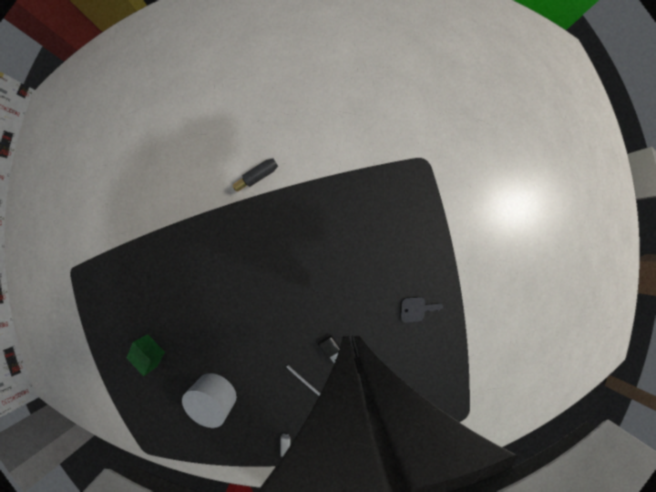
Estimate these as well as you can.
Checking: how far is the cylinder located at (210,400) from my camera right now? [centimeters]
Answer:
19.6 centimeters
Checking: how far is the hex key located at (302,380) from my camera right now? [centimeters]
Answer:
23.5 centimeters
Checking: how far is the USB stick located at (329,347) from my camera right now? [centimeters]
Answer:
22.9 centimeters
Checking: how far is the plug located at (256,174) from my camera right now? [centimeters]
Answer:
22.3 centimeters
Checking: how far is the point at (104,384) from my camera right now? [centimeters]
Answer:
23.5 centimeters
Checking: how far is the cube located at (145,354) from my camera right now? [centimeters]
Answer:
20.6 centimeters
